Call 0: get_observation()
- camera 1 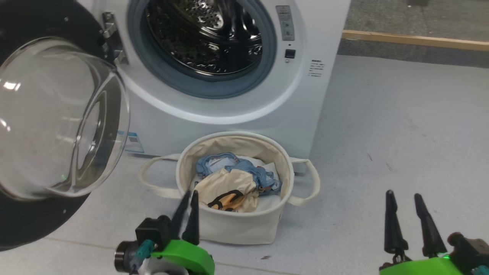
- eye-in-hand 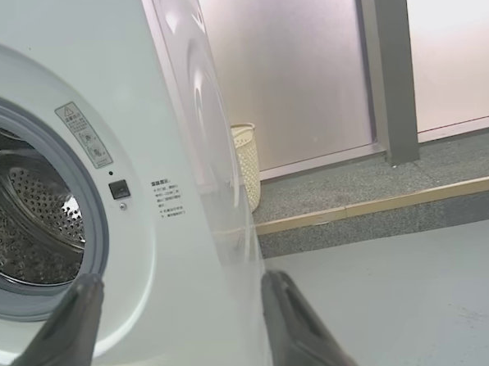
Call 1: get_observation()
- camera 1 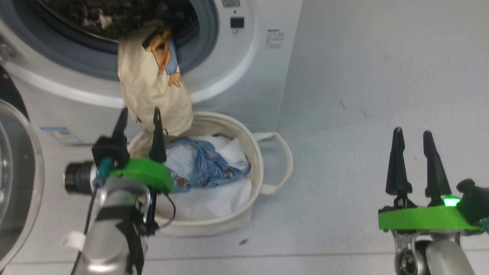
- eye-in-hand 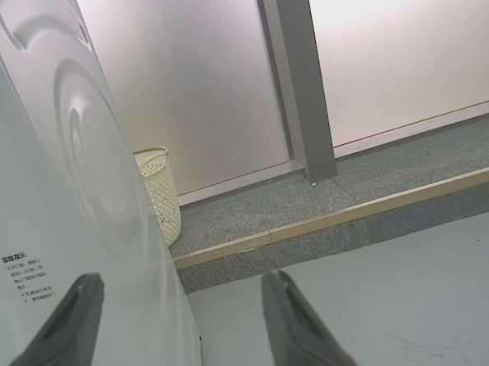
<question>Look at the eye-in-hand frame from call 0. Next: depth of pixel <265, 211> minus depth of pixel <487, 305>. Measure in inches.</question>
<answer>The distance from the camera to pixel <265, 211> exceeds that to pixel <487, 305> by 16.9 inches.</answer>
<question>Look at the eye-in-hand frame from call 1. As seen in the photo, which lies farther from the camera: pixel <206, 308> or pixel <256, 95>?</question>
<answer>Depth comparison of pixel <206, 308> and pixel <256, 95>: the farther is pixel <256, 95>.</answer>
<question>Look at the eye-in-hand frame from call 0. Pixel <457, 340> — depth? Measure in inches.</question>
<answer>The camera sees pixel <457, 340> at a depth of 31.0 inches.</answer>
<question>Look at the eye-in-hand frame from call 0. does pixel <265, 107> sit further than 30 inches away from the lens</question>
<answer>yes</answer>
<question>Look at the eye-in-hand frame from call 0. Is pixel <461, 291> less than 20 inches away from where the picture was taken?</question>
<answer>no</answer>
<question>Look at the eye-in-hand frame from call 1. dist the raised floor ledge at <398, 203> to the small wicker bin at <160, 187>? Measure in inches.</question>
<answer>The distance separating the raised floor ledge at <398, 203> and the small wicker bin at <160, 187> is roughly 23.7 inches.</answer>
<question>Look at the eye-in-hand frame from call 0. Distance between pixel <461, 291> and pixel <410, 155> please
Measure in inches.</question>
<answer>The straight-line distance between pixel <461, 291> and pixel <410, 155> is 22.2 inches.</answer>
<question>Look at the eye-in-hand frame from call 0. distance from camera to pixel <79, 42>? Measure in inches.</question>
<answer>The camera sees pixel <79, 42> at a depth of 16.6 inches.</answer>
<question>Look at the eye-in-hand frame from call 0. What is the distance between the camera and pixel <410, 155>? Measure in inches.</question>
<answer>As far as I can tell, pixel <410, 155> is 54.2 inches from the camera.</answer>
